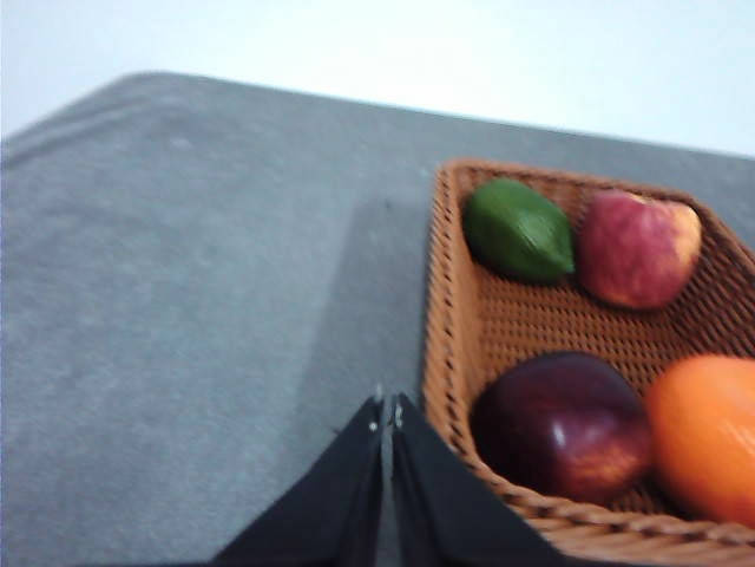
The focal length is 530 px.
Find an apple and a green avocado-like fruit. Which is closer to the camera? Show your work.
Apple: pixel (559, 425), depth ≈ 19.4 cm
Green avocado-like fruit: pixel (517, 233), depth ≈ 34.3 cm
Comparison: 19.4 < 34.3
Answer: apple
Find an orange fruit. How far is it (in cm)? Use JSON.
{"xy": [701, 401], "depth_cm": 21.4}
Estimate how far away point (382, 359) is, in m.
0.306
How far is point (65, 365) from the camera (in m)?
0.275
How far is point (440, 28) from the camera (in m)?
0.647
